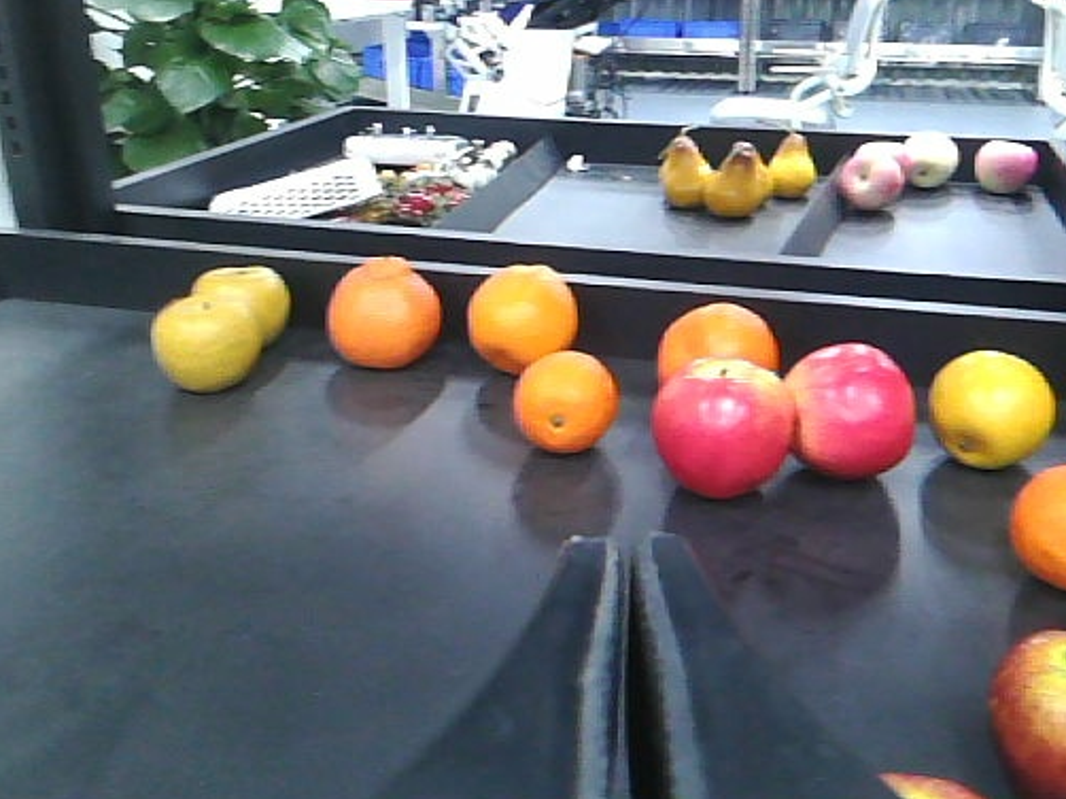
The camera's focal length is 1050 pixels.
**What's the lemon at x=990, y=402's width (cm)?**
8.2cm.

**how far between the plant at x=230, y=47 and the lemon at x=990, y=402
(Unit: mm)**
2006mm.

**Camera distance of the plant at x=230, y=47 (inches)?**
89.0in.

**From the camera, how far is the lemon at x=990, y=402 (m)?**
0.727m.

